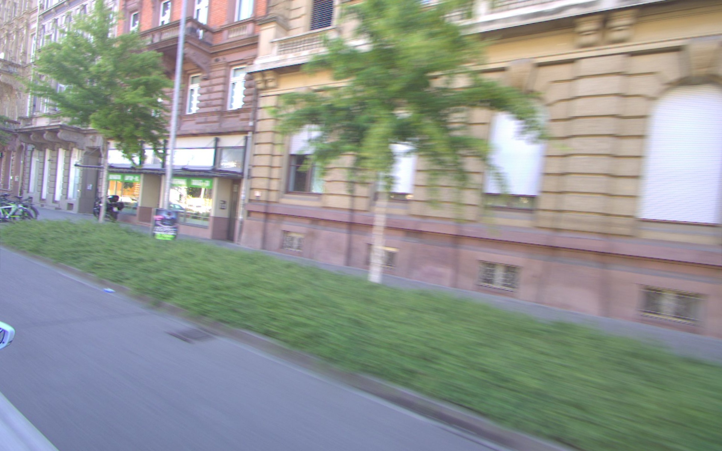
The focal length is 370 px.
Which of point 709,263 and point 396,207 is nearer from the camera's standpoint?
point 709,263

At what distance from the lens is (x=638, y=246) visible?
777 cm

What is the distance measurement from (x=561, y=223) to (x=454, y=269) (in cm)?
272

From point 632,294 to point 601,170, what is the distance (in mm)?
2621

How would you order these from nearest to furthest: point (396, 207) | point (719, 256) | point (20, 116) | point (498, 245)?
1. point (719, 256)
2. point (498, 245)
3. point (396, 207)
4. point (20, 116)

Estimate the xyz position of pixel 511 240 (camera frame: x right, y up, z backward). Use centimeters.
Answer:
(366, -11, -911)

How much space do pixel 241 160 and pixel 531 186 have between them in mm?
12084

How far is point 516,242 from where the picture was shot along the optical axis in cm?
908

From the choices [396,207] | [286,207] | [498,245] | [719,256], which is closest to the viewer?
[719,256]

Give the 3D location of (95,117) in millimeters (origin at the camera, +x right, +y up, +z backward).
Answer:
(-7570, 3228, -10509)

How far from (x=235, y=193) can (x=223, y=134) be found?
2.50 m

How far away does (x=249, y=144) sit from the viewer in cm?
1419

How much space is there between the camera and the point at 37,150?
25.4m

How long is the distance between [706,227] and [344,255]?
28.0 ft

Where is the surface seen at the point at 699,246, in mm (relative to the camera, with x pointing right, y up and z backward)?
(6663, -205, -7340)

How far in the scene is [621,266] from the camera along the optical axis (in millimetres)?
7970

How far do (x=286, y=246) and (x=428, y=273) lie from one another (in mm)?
5573

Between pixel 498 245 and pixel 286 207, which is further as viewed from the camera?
pixel 286 207

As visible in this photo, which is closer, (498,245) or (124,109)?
(498,245)

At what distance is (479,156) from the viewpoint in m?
6.23

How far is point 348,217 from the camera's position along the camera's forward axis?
11.5 metres

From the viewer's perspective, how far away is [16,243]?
9031 millimetres

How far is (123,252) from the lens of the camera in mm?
7614
